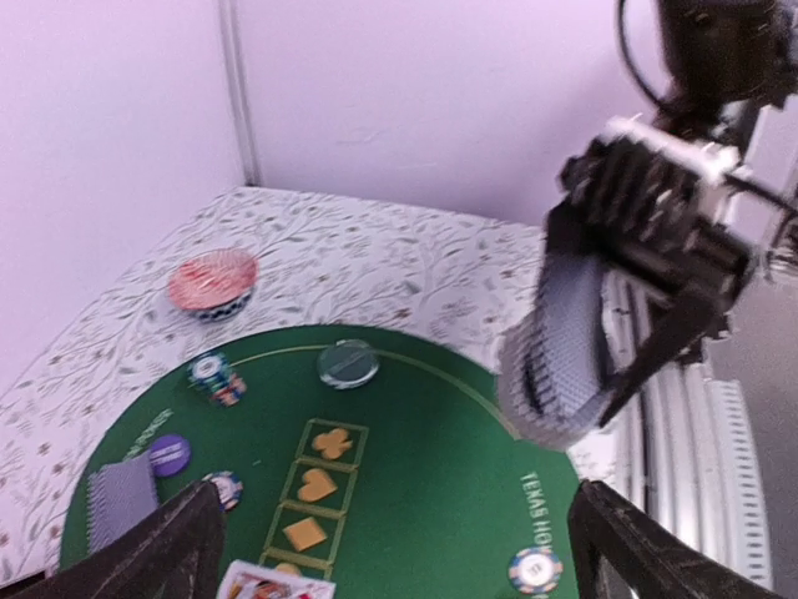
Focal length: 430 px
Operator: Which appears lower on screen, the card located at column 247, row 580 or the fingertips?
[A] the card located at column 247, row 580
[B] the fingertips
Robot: [A] the card located at column 247, row 580
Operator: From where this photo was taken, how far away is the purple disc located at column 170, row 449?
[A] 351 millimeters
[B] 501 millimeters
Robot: [A] 351 millimeters
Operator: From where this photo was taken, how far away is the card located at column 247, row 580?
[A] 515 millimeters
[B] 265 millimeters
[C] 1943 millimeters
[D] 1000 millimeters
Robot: [B] 265 millimeters
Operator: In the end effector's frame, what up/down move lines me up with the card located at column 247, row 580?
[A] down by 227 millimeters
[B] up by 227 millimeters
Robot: [A] down by 227 millimeters
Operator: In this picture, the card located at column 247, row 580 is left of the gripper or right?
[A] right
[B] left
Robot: [B] left
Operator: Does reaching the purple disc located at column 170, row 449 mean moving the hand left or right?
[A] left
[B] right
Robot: [A] left
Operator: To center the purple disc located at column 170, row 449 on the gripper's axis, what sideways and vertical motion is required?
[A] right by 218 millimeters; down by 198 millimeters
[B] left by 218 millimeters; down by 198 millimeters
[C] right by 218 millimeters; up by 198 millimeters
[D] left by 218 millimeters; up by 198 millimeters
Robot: [B] left by 218 millimeters; down by 198 millimeters
